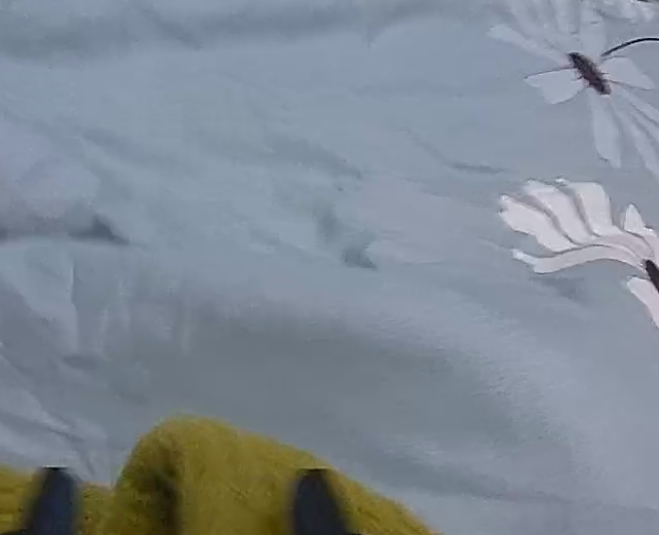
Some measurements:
Compute the depth of the surface at (111, 10) in camera coordinates. Use centimetres. Answer: Maybe 36.1 cm.
From the camera, how far is the surface at (428, 298), in centimetres? Answer: Around 20.8 cm.
Along the viewing direction, how far away is the surface at (23, 416), in centimetres? Answer: About 21.9 cm from the camera.
